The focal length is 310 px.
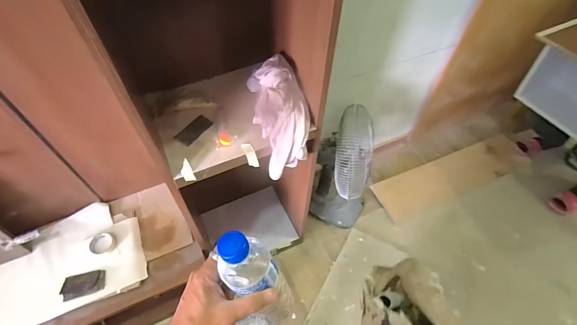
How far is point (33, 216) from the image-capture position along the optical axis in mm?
1034

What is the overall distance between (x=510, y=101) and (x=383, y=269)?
5.886ft

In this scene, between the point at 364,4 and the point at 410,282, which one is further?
the point at 364,4

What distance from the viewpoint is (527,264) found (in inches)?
58.24

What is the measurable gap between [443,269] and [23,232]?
5.511ft

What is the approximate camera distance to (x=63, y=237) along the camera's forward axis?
104.9 centimetres

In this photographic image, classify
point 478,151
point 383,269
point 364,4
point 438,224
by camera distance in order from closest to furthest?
point 383,269, point 364,4, point 438,224, point 478,151

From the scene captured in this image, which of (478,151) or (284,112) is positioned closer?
(284,112)

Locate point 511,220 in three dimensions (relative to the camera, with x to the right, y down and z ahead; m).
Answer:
(1.177, 0.309, 1.668)

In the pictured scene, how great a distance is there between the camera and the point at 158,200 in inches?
45.22

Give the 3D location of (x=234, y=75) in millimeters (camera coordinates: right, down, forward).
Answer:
(-167, -265, 945)

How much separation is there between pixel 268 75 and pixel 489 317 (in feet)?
4.669

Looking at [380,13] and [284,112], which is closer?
[284,112]

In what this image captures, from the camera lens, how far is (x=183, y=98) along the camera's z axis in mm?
894

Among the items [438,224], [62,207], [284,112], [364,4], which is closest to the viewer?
[284,112]

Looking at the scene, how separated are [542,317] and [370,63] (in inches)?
52.39

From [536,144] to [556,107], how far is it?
14.36 inches

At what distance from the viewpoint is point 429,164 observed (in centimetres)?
183.4

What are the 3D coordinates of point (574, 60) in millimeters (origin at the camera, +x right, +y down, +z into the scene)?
(1186, -420, 1353)

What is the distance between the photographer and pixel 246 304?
332mm

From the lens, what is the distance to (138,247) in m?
1.042

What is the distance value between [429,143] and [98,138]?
1664 mm

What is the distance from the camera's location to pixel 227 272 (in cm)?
32.8
